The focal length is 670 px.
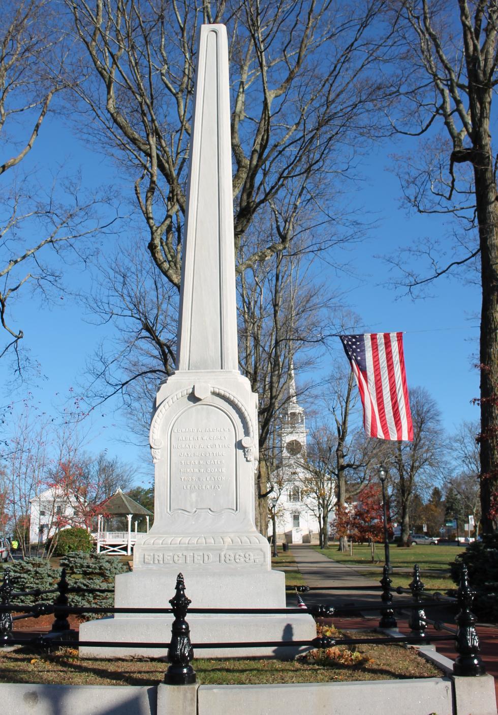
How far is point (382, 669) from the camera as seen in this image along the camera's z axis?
6055 millimetres

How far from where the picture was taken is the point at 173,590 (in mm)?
7273

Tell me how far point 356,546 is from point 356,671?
6928cm

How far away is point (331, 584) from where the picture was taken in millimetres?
19703

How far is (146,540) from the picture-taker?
773cm

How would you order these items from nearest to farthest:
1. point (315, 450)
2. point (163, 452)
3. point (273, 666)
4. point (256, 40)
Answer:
point (273, 666) < point (163, 452) < point (256, 40) < point (315, 450)

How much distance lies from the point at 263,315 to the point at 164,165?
8.86 m

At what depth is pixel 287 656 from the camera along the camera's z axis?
6688mm

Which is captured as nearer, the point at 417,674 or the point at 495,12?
the point at 417,674

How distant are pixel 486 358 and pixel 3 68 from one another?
13791 millimetres

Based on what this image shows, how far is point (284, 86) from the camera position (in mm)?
16625

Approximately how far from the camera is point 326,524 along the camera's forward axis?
2448 inches

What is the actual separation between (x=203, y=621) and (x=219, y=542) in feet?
3.53

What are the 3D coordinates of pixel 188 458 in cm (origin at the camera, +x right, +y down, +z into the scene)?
(-72, 120, 798)

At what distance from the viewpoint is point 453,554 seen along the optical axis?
40.7m

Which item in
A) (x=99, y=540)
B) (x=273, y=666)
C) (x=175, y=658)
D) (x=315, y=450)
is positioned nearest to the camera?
(x=175, y=658)

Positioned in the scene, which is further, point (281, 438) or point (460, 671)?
point (281, 438)

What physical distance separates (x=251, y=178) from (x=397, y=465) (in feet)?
146

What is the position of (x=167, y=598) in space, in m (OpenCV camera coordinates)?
(-0.88, 2.61, 7.25)

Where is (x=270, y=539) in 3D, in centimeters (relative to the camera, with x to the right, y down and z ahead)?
(191, 1641, 6047)

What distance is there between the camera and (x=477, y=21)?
56.7ft

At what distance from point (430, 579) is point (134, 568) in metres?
14.4

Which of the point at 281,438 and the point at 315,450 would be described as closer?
the point at 281,438
